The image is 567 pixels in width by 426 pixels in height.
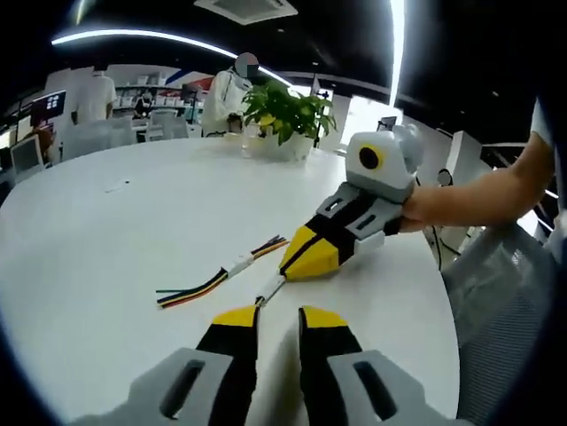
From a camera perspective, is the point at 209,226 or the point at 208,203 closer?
the point at 209,226

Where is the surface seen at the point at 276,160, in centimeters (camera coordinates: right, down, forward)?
(-1.6, -23.5, 69.6)

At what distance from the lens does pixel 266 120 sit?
573 millimetres

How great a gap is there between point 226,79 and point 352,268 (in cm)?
158.6

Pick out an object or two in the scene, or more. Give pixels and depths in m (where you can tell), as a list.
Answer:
- thin pale lead [270, 290]: 0.158 m
- white table [134, 222]: 0.189 m
- potted plant [283, 111]: 0.590 m
- mesh chair [506, 311]

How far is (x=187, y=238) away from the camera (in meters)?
0.193

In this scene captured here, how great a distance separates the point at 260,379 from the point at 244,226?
183 millimetres

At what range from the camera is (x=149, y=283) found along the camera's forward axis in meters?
0.126

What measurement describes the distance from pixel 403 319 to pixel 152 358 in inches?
8.76

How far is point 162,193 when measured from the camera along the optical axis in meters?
0.273

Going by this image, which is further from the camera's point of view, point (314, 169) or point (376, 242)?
point (314, 169)

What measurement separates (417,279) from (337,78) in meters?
5.533

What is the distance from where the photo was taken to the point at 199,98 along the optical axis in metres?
3.384

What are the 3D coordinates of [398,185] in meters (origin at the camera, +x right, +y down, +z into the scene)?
(0.113, -0.035, 0.153)

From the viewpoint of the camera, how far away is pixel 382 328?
5.26 inches

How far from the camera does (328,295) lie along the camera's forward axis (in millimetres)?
165

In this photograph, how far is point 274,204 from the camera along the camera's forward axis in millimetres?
323

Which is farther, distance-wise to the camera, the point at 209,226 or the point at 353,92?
the point at 353,92
